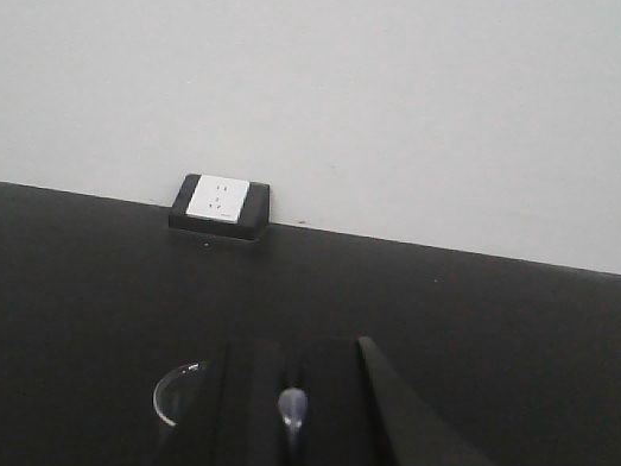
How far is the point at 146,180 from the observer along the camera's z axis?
1.003 m

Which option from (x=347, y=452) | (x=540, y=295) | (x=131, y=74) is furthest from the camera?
(x=131, y=74)

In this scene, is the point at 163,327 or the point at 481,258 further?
the point at 481,258

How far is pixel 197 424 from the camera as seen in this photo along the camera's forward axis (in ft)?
0.296

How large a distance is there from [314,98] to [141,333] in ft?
1.485

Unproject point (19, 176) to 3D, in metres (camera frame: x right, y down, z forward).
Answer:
(-0.526, -0.102, 1.048)

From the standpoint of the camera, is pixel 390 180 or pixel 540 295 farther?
pixel 390 180

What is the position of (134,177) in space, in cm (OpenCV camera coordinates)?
(-30.4, -9.6, 100.5)

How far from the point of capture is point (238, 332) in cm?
65.5

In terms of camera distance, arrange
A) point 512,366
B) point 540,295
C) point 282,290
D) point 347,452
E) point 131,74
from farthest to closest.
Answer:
point 131,74
point 540,295
point 282,290
point 512,366
point 347,452

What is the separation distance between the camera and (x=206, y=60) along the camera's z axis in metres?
0.907

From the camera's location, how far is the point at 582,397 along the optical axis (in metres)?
0.605

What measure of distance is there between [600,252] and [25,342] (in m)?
0.795

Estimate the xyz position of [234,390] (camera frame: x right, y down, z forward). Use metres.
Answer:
(-0.013, 0.026, 0.098)

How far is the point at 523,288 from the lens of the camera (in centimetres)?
83.2

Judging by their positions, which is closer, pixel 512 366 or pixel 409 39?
pixel 512 366

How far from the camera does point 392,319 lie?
714mm

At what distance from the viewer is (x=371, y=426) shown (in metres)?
0.091

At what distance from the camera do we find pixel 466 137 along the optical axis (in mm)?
876

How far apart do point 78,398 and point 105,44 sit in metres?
0.615

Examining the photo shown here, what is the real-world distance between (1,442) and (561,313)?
0.648 meters

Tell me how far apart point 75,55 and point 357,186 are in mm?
506

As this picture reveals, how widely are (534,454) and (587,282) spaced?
421 mm
